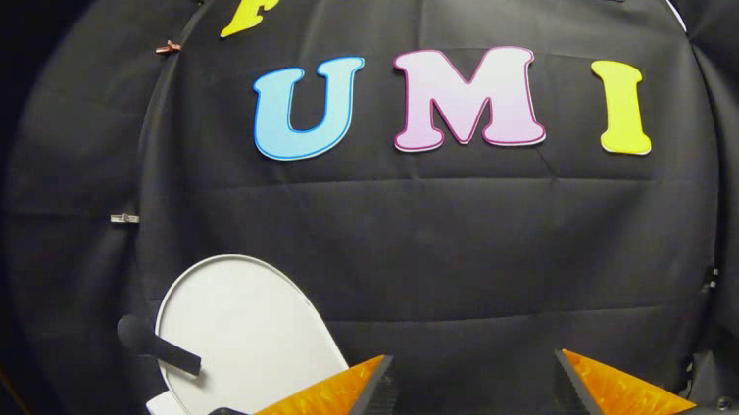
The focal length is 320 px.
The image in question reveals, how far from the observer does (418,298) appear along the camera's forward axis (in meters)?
0.717

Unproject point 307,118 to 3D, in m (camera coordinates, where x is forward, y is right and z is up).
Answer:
(0.824, -0.179, 0.266)

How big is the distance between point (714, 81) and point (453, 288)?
1.104m

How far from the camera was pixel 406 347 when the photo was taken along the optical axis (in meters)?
0.718

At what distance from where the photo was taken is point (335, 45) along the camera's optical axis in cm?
82.9

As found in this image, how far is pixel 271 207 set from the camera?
823 millimetres

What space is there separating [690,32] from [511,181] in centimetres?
98.7

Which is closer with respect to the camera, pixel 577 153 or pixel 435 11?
pixel 577 153

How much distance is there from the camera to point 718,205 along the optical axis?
1.646 feet

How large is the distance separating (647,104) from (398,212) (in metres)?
0.767

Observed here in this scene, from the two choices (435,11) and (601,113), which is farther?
(435,11)

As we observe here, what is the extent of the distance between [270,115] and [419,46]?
0.456 meters

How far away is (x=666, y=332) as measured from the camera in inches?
21.04

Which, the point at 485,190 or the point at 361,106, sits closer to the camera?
the point at 485,190

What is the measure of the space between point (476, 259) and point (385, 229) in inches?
8.91

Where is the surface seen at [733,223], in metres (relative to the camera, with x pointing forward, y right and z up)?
(0.444, 0.966, -0.028)

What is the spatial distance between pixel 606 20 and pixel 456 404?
1.390 meters

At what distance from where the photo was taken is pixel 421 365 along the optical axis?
706mm

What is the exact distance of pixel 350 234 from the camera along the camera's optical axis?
2.519ft

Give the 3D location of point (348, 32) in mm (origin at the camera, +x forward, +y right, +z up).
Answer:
(824, -109, 584)

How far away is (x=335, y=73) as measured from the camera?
818mm
